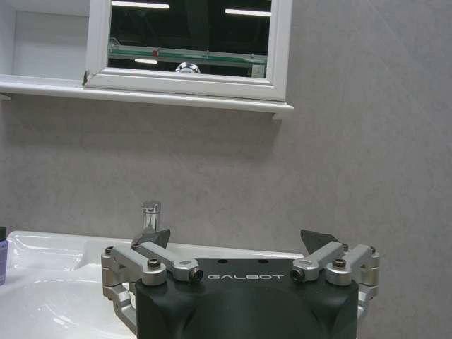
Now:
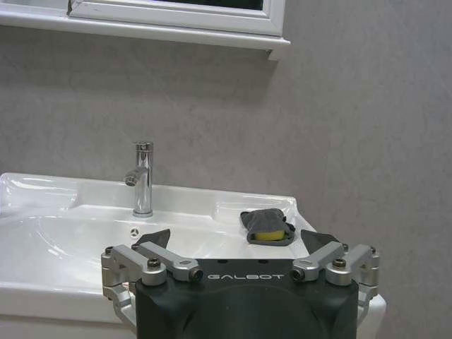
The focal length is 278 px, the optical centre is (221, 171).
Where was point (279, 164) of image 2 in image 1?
[286, 220]
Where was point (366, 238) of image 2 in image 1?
[379, 296]
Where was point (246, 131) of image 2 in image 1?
[252, 187]
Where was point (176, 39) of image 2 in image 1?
[184, 105]
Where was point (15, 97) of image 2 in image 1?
[29, 157]
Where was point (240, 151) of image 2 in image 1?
[246, 208]
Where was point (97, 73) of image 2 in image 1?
[107, 134]
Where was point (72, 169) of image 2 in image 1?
[79, 226]
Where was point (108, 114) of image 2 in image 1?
[117, 173]
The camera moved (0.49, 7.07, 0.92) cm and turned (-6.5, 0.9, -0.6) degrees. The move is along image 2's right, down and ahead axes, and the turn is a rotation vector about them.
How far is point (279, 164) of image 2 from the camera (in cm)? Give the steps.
Same point in image 1: (286, 220)
Lens distortion: small
Corrected for the turn = (286, 220) rotated by (6.5, -0.9, 0.6) degrees = (280, 189)
Parallax in y = 189 - 164 = 25 px
Pixels from centre = 189 - 171 = 18 px
Depth = (focal length × move down - pixels from centre × move ahead) / parallax = (278 × 7.07 - 18 × 0.92) / 25 = (1965.46 - 16.56) / 25 = 1948.9 / 25 = 78.0 cm
